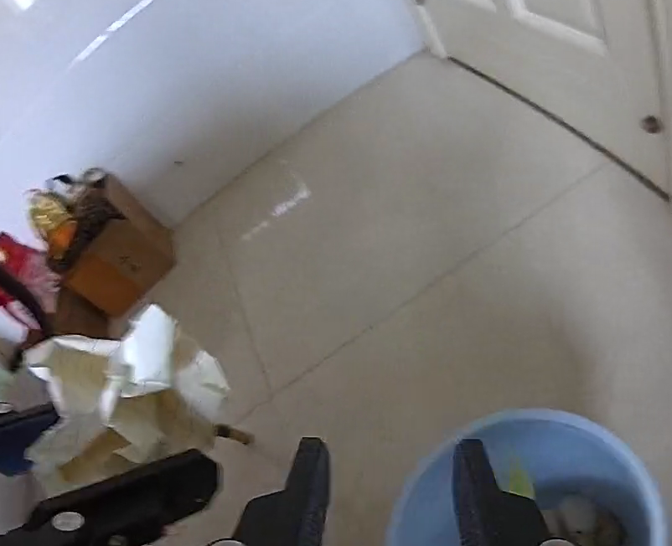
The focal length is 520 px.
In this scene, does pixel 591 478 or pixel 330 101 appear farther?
pixel 330 101

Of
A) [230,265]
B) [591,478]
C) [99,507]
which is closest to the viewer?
[99,507]

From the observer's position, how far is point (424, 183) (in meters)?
1.080

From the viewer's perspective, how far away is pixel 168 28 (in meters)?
1.173

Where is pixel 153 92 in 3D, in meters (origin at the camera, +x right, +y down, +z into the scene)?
(-0.486, -0.484, 1.259)

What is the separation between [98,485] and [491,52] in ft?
3.903

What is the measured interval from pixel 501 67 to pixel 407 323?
2.112 feet

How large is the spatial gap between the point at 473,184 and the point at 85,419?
38.71 inches

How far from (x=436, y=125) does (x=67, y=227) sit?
3.160ft

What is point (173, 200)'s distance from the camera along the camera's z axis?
4.804 ft

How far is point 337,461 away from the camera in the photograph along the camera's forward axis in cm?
79.8

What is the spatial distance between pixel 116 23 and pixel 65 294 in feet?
2.393

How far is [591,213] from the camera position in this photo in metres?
0.824

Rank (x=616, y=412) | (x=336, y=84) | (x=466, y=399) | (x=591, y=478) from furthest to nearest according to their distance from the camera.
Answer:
(x=336, y=84) → (x=466, y=399) → (x=616, y=412) → (x=591, y=478)

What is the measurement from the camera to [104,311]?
133.8 cm

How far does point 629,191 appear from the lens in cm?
81.0

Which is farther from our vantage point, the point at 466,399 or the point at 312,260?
the point at 312,260

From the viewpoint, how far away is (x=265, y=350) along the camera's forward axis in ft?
3.361

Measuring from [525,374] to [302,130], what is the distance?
1009 mm

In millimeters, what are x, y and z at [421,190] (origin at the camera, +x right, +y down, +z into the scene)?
(177, -175, 1068)

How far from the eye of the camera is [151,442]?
0.119 metres

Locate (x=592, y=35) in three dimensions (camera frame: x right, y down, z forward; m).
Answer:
(0.382, -0.380, 0.671)
